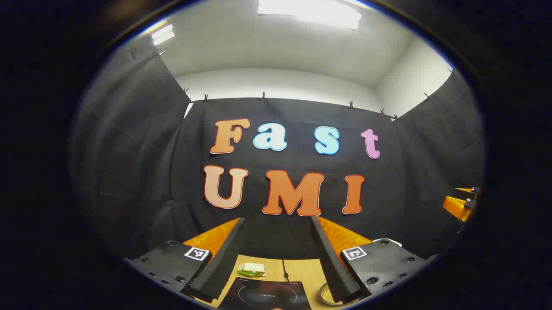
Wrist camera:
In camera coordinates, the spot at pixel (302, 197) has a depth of 63.8 centimeters.
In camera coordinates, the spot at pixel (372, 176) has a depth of 61.3 centimeters.
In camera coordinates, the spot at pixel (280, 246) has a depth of 56.0 centimeters.
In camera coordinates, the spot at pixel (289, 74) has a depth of 145.3 centimeters.
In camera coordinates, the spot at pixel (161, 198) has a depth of 60.6 centimeters.
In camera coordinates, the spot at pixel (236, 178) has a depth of 68.5 centimeters.
